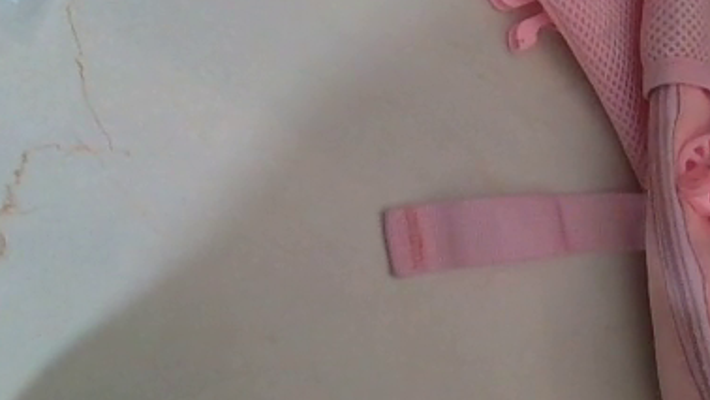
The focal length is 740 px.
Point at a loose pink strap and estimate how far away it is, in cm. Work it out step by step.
Position in the image: (504, 233)
Edge pixels: (511, 196), (518, 261)
Size in the image = √((518 - 511)² + (261 - 196)²) = 65 px
Real size ≈ 2.6 cm
Distance from the camera = focal length · real size / size in the image = 740 · 2.6 / 65 = 29.6 cm
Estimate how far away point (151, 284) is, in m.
0.239
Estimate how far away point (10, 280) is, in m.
0.222
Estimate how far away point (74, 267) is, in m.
0.230
